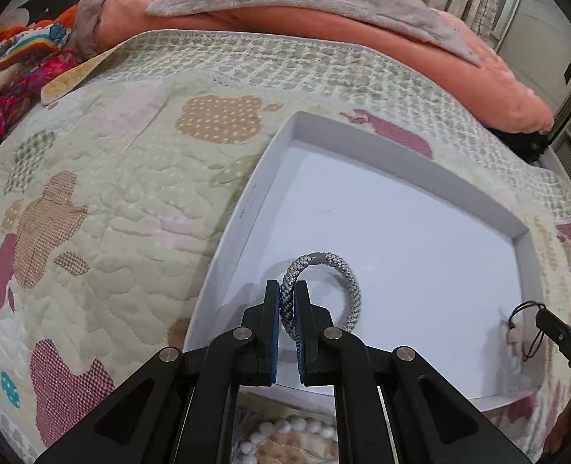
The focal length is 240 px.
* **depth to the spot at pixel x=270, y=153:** 166 millimetres
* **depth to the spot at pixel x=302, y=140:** 215 millimetres
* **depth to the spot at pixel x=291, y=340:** 132 millimetres
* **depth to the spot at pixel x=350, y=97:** 299 millimetres
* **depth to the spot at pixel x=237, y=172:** 191 millimetres
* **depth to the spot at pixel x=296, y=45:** 335 millimetres
